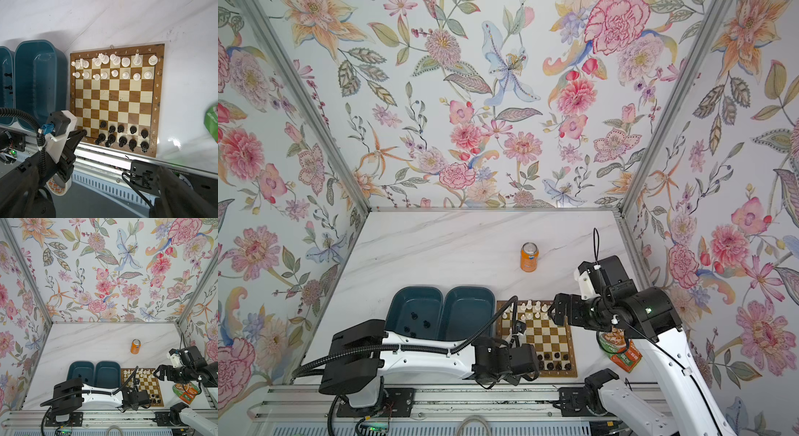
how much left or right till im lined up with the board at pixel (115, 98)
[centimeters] Right by 5.0 centimetres.
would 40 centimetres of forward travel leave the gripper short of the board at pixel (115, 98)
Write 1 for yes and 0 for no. 0
